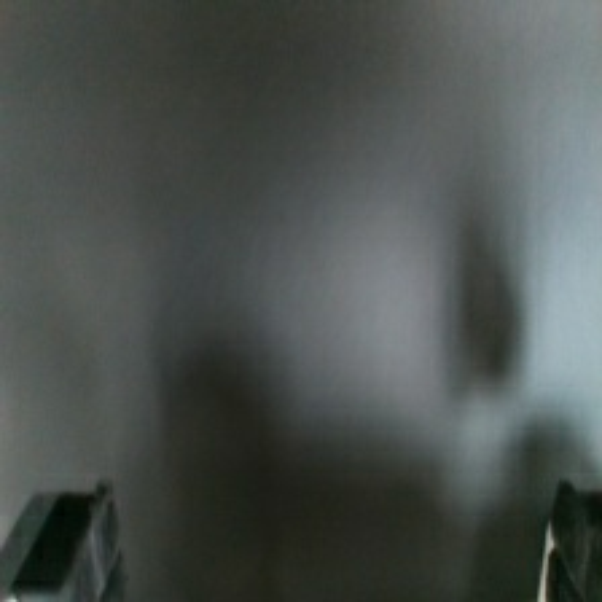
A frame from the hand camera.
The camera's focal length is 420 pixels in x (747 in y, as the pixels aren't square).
Along the viewing direction, how far away is pixel (x=47, y=47)? Use centimeters. A rough figure will do.
Answer: 8 centimetres
Estimate depth: pixel (x=116, y=167). Use centimeters. A rough figure will do.
Answer: 8 centimetres
How far from the camera would you say pixel (x=130, y=501) is? Use centimeters. A rough figure will do.
Answer: 10 centimetres
More than 4 centimetres between the camera and pixel (x=173, y=444)? (Y/N)
Answer: Y
Tell me the distance between pixel (x=116, y=167) and pixel (x=141, y=92). Use centimeters. A rough figure will do.
Answer: 1 centimetre
From this vantage point, how far off is pixel (x=321, y=348)? Use centimeters. A rough figure will do.
Answer: 10 centimetres
